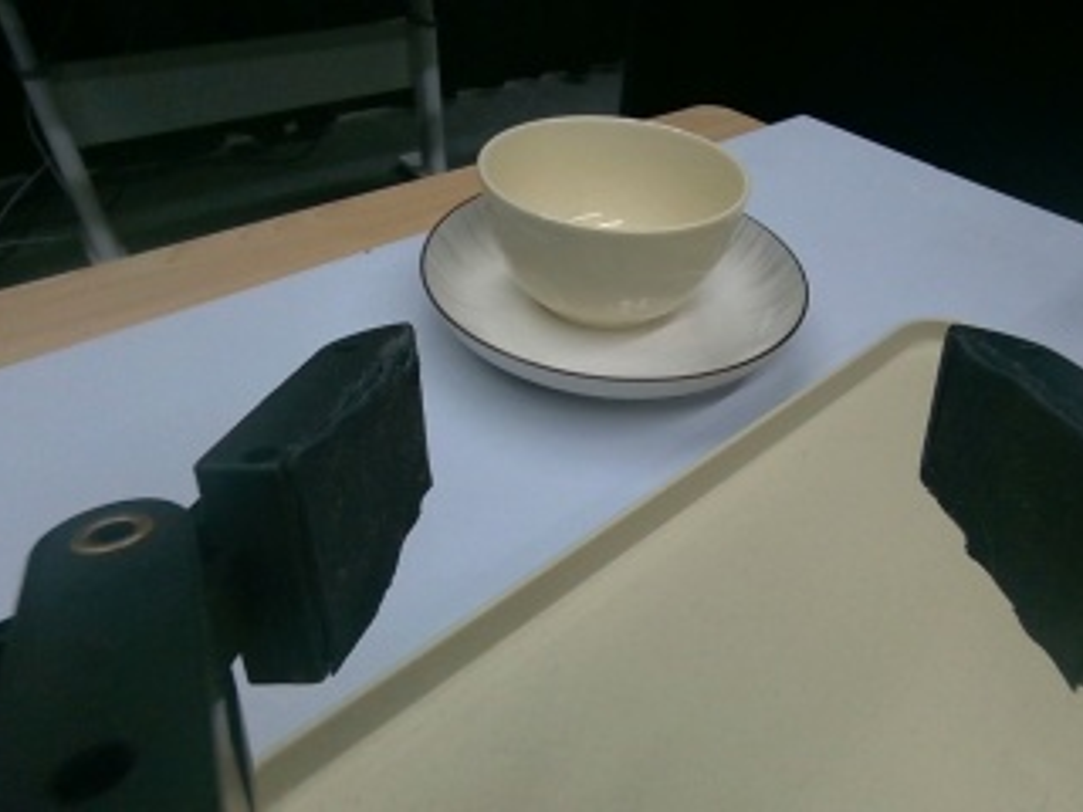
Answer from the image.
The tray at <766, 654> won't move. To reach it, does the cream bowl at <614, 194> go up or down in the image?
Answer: Down
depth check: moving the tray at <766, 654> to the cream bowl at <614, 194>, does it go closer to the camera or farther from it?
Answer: Farther
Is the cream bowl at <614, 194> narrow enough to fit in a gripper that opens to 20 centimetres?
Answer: Yes
